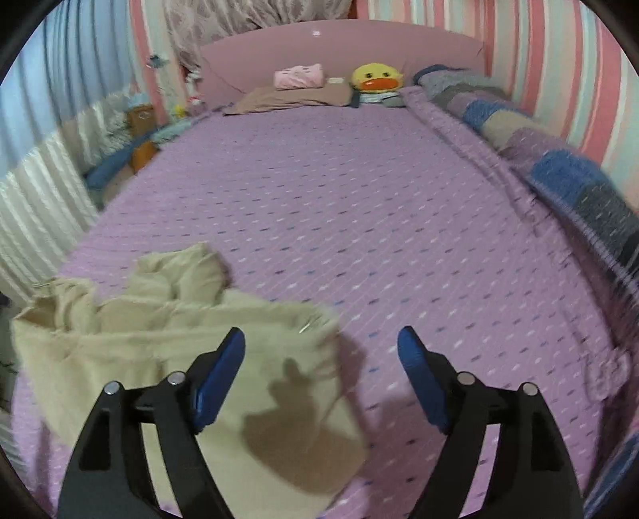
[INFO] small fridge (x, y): not in this picture
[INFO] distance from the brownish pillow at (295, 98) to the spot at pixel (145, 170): 814 mm
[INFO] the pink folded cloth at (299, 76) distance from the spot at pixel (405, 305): 1349 mm
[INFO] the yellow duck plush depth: 1002 mm
